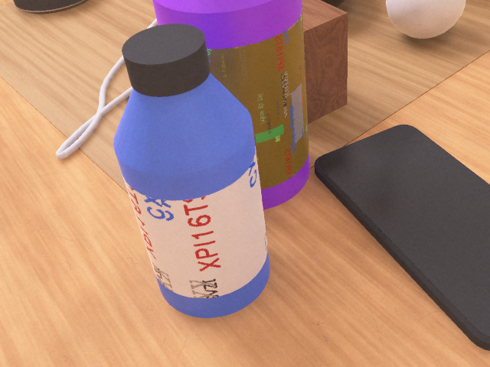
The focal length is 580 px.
Query: Tell me how much more distant the spot at pixel 315,108 is than the spot at pixel 230,352.
Result: 116mm
Query: I need to know: is the bottle near 191,175 over 100mm from the camera? (Y/N)
Result: Y
Query: How far is the spot at pixel 204,89 from where the picture was taken?
Result: 210mm
Query: Say the depth of the spot at pixel 379,295.
Result: 268mm
